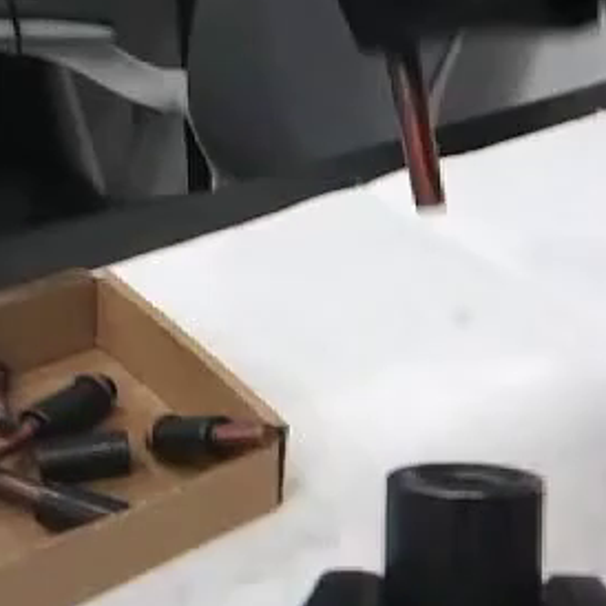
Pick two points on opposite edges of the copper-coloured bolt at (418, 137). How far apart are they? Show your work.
Actual span ≈ 4.3 cm
Endpoints: (402, 54), (433, 208)
Span in the image = √((433 − 402)² + (208 − 54)²) = 157 px
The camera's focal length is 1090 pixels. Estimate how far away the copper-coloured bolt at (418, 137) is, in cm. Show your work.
Depth = focal length × actual span ÷ span in the image = 1090 × 4.3 ÷ 157 = 29.9 cm
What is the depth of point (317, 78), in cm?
108.9
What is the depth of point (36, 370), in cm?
49.9
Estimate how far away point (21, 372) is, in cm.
49.7
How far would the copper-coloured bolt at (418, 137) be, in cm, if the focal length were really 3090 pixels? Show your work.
Depth = focal length × actual span ÷ span in the image = 3090 × 4.3 ÷ 157 = 84.6 cm
